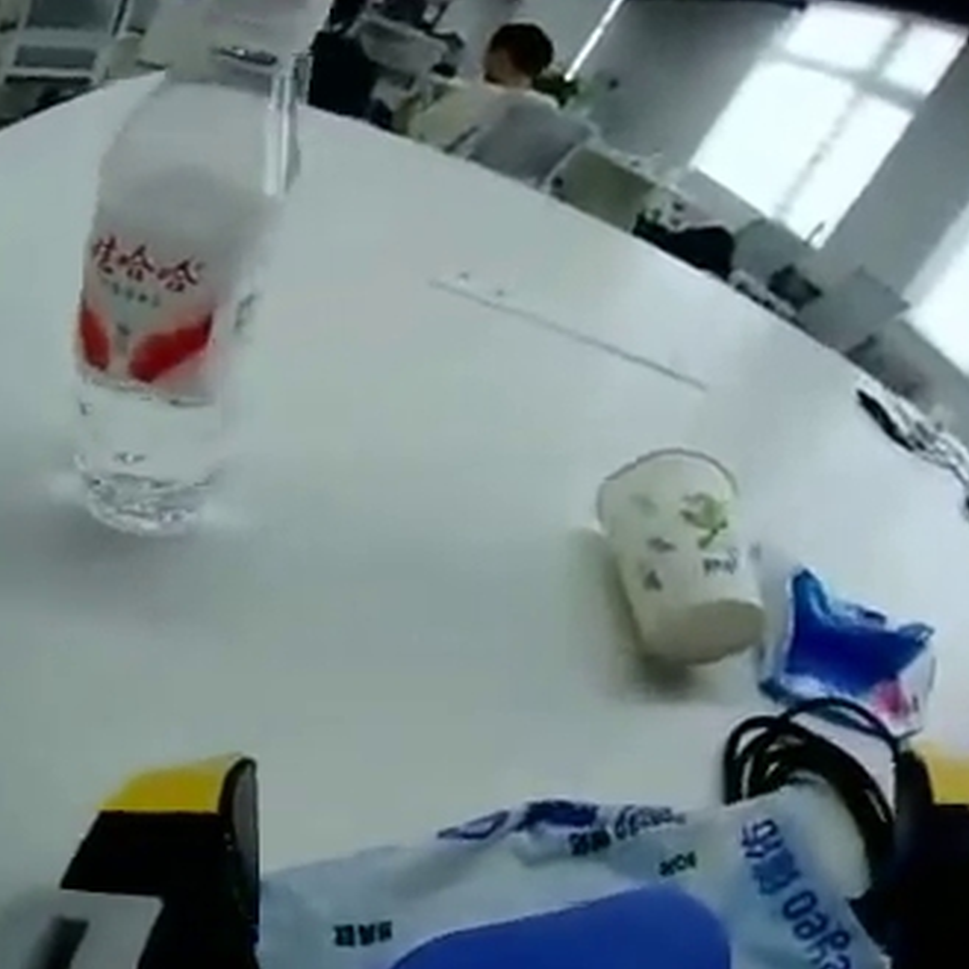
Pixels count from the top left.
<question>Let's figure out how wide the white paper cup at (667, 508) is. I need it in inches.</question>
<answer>roughly 2.2 inches</answer>
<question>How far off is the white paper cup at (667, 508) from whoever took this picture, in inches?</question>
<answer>roughly 10.6 inches</answer>
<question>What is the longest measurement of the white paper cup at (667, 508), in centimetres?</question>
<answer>roughly 9.7 centimetres</answer>
